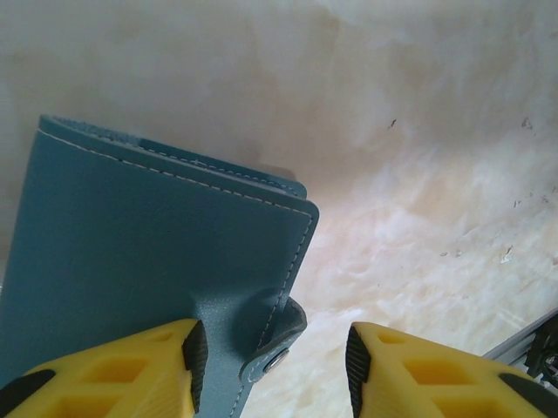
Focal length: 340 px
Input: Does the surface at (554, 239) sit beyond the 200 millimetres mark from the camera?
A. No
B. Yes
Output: B
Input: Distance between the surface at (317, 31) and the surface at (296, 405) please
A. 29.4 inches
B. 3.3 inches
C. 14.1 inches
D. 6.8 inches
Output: D
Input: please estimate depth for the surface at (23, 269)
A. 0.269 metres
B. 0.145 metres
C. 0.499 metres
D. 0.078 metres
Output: D
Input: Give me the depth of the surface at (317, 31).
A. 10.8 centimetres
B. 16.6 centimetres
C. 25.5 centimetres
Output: A
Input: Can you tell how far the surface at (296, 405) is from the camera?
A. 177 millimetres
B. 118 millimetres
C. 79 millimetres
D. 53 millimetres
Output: A
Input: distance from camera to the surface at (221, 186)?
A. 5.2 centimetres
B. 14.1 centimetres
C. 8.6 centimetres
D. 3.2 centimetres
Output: C
